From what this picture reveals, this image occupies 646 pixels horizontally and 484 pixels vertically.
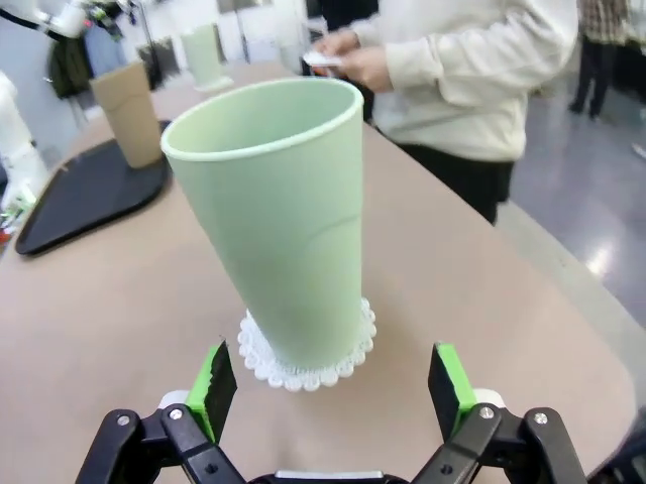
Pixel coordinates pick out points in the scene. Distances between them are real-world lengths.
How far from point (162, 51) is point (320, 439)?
4.285 metres

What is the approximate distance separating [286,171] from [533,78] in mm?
481

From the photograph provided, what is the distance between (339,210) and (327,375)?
4.80 inches

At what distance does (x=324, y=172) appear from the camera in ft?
0.417

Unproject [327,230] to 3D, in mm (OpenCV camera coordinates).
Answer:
(0, -8, 145)

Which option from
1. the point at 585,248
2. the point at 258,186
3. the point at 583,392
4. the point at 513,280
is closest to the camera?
the point at 258,186

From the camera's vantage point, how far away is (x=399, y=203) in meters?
0.347

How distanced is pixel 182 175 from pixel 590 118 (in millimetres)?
3692

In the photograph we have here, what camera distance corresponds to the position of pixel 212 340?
25.3cm

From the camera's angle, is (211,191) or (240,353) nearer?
(211,191)

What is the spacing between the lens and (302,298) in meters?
0.168

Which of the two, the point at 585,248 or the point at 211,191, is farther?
the point at 585,248

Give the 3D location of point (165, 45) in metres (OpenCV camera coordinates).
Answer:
(-1.783, -2.245, 3.288)

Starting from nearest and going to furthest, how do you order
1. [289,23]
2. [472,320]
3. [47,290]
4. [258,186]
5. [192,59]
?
[258,186]
[472,320]
[47,290]
[192,59]
[289,23]

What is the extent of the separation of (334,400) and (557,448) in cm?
15.5

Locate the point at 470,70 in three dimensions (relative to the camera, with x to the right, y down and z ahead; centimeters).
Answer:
(19.9, -25.2, 44.1)

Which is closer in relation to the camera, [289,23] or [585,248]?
[585,248]

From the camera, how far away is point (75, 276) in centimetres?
33.2

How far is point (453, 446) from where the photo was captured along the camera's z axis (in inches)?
2.98

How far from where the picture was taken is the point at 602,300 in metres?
1.236

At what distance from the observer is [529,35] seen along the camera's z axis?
1.245 ft

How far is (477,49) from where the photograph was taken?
0.425m

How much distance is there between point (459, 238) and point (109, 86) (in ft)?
1.572
